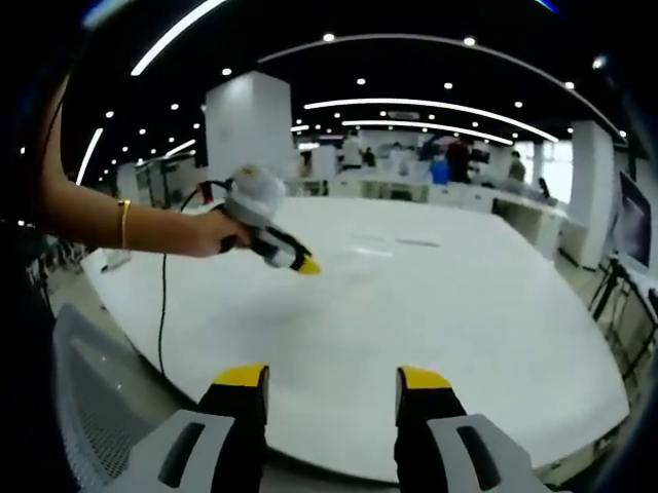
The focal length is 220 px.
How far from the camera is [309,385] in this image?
0.227m

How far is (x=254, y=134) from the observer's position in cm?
244.7

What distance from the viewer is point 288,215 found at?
917 mm

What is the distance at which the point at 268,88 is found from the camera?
7.382 ft

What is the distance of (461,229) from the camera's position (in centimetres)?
71.5

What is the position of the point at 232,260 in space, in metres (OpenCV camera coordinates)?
(-0.256, -0.005, 0.536)

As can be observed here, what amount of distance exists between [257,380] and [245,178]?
0.766ft

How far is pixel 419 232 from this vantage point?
676 millimetres

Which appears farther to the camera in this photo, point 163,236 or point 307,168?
point 307,168

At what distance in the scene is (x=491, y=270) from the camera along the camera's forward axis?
0.435m

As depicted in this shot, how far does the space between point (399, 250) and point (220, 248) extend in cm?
44.0

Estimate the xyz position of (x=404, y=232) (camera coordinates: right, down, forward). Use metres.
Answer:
(0.242, -0.097, 0.674)

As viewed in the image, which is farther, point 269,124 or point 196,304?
point 269,124

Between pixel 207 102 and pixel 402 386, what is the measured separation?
356.6 cm

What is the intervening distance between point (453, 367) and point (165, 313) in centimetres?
50.0

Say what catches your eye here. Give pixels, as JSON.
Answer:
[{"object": "black cable", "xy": [162, 308]}, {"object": "grey mesh chair", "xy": [87, 395]}]

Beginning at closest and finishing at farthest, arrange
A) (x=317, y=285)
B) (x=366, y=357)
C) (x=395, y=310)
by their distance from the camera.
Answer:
(x=366, y=357), (x=395, y=310), (x=317, y=285)

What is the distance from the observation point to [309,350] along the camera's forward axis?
0.907 ft
